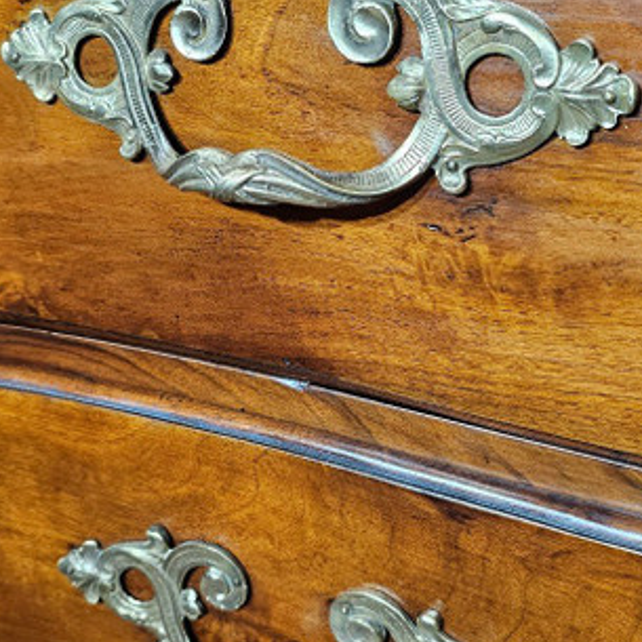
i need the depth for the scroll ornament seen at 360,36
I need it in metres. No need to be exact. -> 0.46 metres
